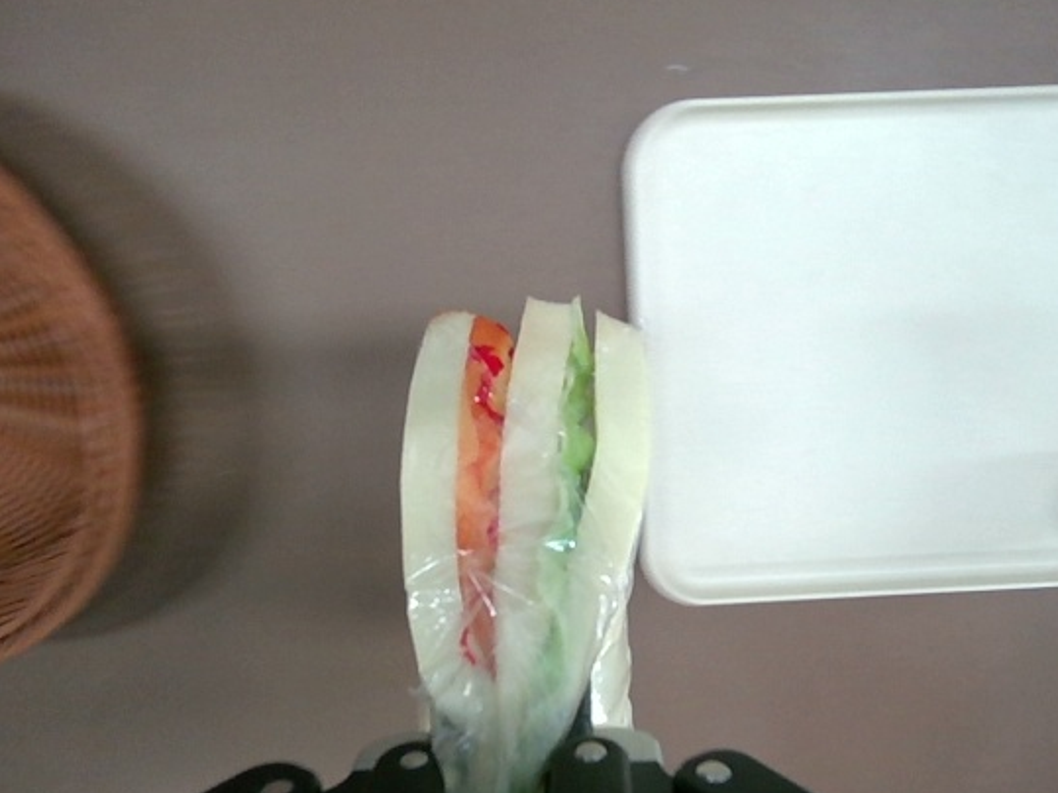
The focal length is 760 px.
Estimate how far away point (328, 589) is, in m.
0.443
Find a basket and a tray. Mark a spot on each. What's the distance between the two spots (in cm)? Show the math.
Basket: at (46, 466), depth ~ 40.7 cm
Tray: at (919, 328), depth ~ 40.5 cm
Offset across the image ~ 47.4 cm
Depth offset = 40.7 - 40.5 = 0.2 cm
Distance = sqrt(offset across the image**2 + depth offset**2) = sqrt(47.4**2 + 0.2**2) = 47.4 cm
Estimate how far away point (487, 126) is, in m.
0.379
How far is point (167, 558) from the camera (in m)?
0.436
